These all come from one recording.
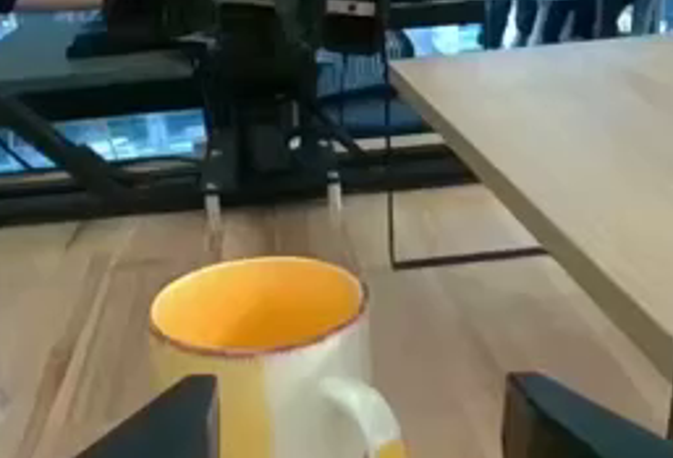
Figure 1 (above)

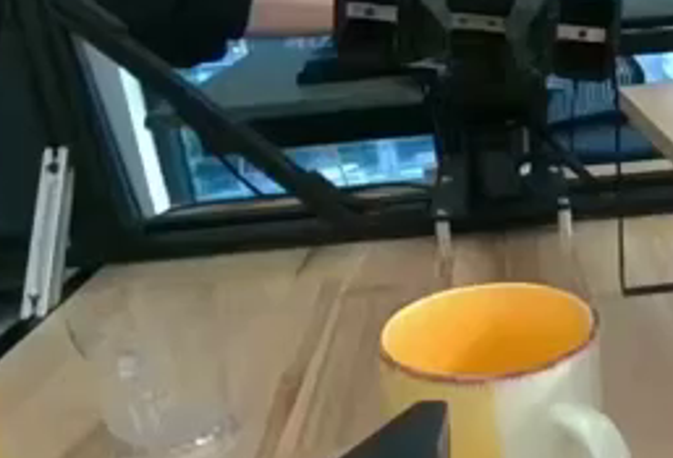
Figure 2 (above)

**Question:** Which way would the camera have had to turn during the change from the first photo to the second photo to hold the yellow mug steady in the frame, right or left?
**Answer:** Right.

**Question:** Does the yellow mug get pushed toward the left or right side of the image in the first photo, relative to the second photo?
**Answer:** Left.

